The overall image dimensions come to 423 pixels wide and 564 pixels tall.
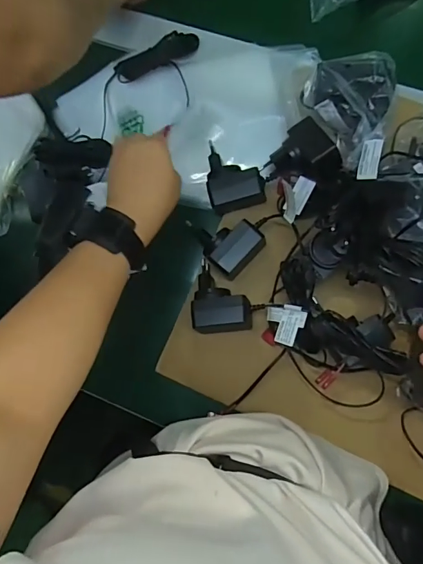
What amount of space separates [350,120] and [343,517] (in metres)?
0.381

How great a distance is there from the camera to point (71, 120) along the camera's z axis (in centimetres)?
53.1

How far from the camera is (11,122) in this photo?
0.521 meters

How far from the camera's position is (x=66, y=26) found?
1.136ft

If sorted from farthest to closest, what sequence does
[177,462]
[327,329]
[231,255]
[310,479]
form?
[231,255]
[327,329]
[310,479]
[177,462]

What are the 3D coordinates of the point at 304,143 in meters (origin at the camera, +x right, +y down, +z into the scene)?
(0.097, -0.145, 0.455)

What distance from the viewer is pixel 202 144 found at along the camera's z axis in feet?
1.616

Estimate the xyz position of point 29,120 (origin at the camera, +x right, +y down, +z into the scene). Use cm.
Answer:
(-21.8, -19.5, 52.3)

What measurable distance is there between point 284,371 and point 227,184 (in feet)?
0.688

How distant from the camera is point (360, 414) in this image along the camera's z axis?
1.489 feet

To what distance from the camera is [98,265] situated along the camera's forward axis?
35.1 centimetres

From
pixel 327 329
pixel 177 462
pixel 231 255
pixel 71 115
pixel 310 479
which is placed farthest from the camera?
pixel 71 115

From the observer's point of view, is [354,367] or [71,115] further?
[71,115]

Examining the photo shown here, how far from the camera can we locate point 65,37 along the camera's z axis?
1.155ft

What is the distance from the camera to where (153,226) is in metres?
0.399

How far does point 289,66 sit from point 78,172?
27.3 centimetres

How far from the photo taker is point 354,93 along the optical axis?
437mm

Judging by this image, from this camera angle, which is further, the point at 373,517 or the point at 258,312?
the point at 258,312

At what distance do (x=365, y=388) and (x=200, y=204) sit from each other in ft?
0.875

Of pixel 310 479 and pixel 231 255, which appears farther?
pixel 231 255

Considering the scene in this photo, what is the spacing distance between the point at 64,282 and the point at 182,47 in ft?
1.144

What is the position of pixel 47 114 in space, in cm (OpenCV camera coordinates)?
(-20.4, -20.8, 53.9)

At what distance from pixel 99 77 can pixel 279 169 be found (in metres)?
0.254
